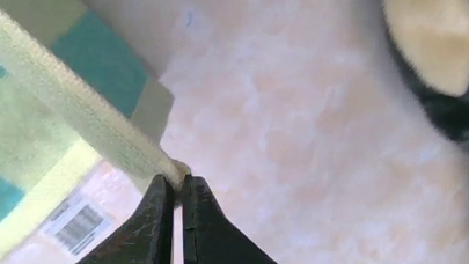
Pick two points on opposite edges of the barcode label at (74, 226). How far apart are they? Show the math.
Physical size ≈ 2.8 cm
Opposite edges: (58, 243), (94, 205)
Apparent size = √((94 - 58)² + (243 - 205)²) = 52 px
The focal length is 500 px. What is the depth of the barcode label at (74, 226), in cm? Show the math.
Distance from the camera = focal length × physical size / apparent size = 500 × 2.8 / 52 = 26.9 cm
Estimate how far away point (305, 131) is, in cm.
28.3
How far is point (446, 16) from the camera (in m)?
0.203
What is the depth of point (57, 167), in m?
0.251
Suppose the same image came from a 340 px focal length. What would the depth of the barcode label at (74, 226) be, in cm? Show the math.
Distance from the camera = focal length × physical size / apparent size = 340 × 2.8 / 52 = 18.3 cm
